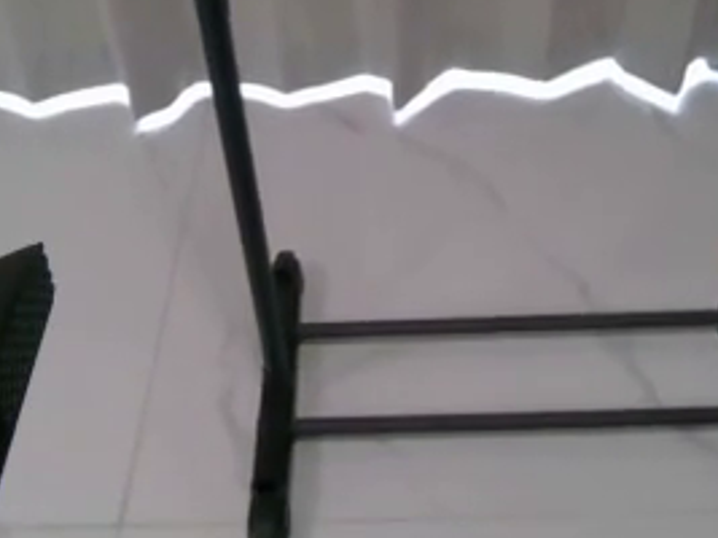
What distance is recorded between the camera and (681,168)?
1.28m

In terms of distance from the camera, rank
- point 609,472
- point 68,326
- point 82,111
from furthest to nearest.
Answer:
point 82,111 > point 68,326 > point 609,472

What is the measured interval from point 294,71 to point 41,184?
17.41 inches

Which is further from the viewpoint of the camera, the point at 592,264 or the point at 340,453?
the point at 592,264

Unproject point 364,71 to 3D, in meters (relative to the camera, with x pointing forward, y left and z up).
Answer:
(1.431, -0.012, 0.322)

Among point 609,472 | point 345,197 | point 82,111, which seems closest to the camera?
point 609,472

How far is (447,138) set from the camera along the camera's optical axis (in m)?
1.36

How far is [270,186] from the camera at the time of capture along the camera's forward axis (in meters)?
1.28

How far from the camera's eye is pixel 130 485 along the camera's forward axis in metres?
0.92

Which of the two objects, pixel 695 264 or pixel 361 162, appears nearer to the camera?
pixel 695 264

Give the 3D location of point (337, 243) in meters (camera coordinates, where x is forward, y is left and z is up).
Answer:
(1.190, 0.026, 0.034)

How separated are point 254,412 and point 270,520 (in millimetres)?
163

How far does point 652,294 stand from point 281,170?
561 millimetres

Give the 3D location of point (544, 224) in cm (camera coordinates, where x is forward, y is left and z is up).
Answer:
(120.0, -25.6, 5.9)

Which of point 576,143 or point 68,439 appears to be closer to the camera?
point 68,439

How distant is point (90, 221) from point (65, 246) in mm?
63

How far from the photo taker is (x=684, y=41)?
1.35 metres

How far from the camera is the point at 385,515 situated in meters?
0.88

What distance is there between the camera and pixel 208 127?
139.5cm

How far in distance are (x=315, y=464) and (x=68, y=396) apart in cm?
31.7

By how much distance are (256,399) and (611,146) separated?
2.254ft

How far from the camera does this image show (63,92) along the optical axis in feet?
4.79

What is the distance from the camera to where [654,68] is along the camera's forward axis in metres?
1.40
